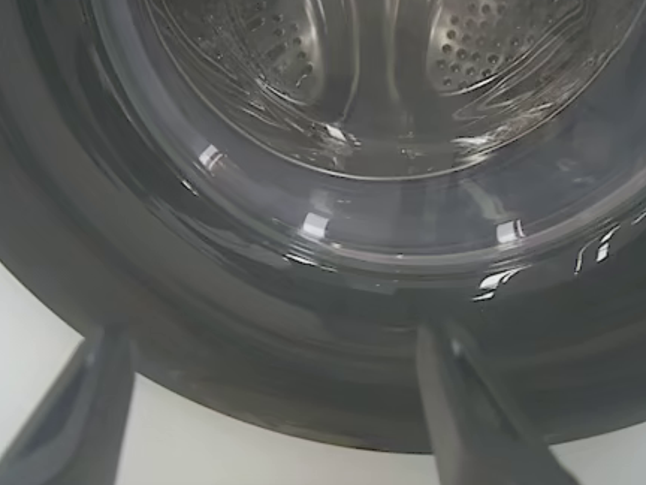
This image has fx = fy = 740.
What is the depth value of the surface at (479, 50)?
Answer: 36.8 cm
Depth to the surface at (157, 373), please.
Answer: 39.1 cm
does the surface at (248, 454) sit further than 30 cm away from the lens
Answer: yes
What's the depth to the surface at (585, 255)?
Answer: 36.6 cm
